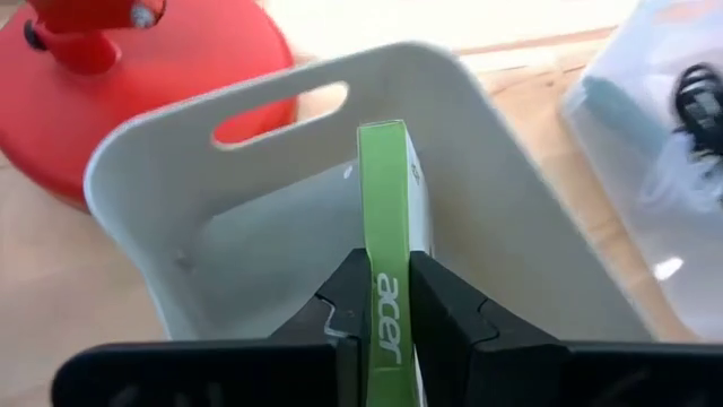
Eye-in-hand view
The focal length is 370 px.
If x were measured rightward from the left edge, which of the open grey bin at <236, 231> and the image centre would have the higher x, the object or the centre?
the centre

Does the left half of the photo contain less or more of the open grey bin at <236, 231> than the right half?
more

